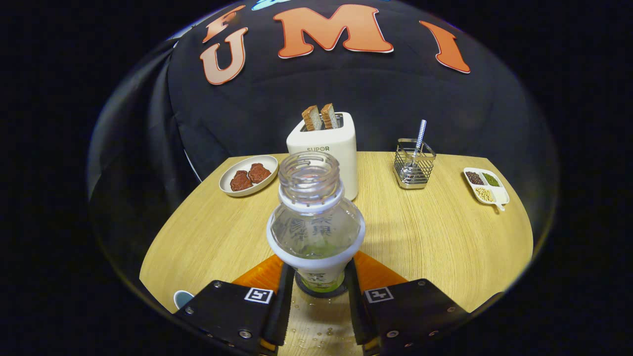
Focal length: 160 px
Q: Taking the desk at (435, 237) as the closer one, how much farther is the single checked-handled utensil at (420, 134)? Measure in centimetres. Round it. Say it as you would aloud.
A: ten centimetres
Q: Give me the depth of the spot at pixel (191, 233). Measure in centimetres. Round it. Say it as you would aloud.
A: thirty-two centimetres
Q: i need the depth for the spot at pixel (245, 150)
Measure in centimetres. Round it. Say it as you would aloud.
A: sixty-nine centimetres
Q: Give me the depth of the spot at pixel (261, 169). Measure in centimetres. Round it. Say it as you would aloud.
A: forty-seven centimetres
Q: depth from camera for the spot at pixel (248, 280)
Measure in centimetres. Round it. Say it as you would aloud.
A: eight centimetres
